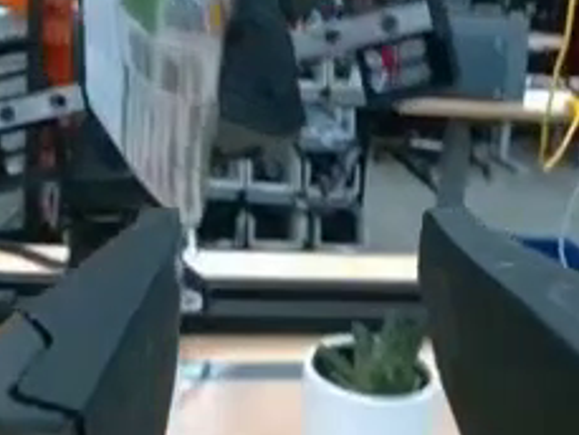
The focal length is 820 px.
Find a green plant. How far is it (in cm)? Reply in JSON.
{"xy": [375, 362], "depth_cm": 45.5}
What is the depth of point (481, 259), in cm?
8.8
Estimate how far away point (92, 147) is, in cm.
31.2
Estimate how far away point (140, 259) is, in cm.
8.7
